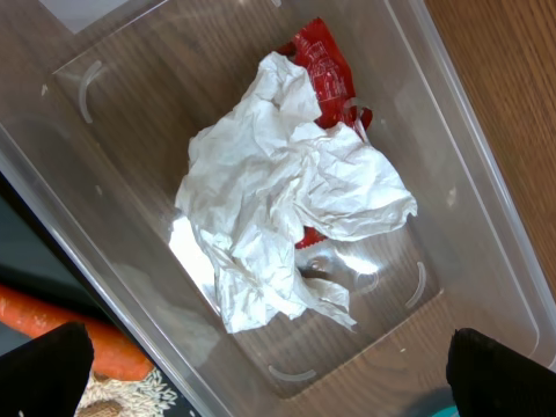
(1) Operator check: the carrot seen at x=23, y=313 left or right of TCP? Answer in a sentence.
Solution: Pretty sure it's left.
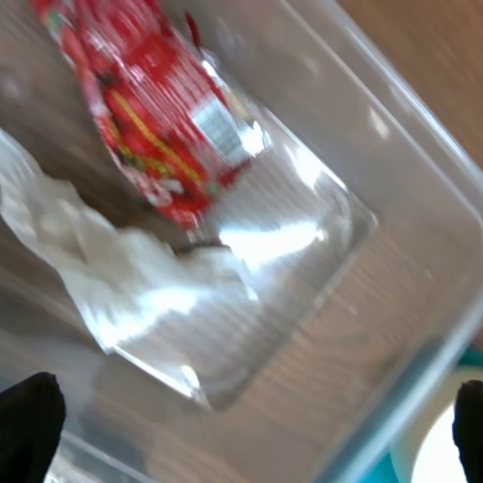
(2) Operator check: the red wrapper left or right of TCP? Answer in a sentence.
Solution: Pretty sure it's left.
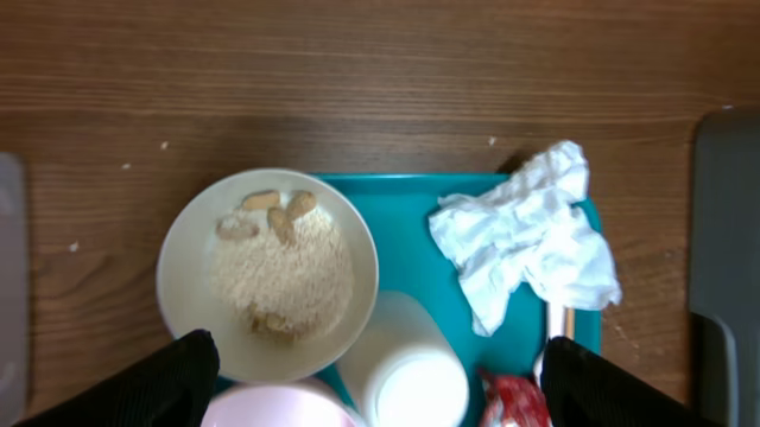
(3) Operator check: the white napkin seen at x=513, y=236 left or right of TCP? Answer in a sentence.
Solution: Pretty sure it's right.
